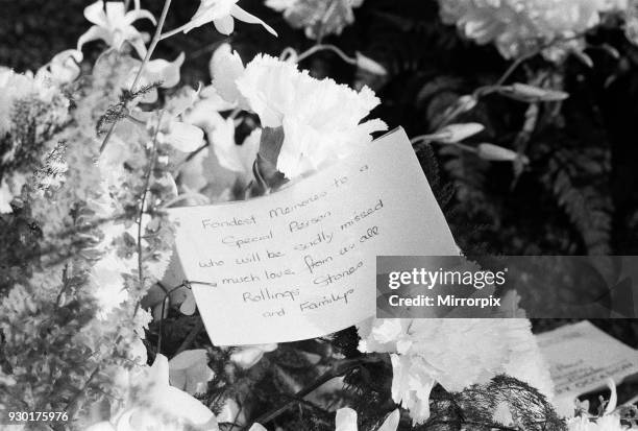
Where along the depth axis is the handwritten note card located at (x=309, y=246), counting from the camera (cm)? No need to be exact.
That's 45 cm.

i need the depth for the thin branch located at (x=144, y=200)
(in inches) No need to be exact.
It's roughly 16 in from the lens.

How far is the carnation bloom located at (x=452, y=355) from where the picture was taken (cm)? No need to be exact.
Approximately 44 cm.

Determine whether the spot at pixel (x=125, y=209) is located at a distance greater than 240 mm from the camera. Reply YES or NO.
YES

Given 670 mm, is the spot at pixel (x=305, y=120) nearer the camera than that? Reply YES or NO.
YES

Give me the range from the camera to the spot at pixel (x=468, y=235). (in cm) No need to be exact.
Looks like 47 cm.

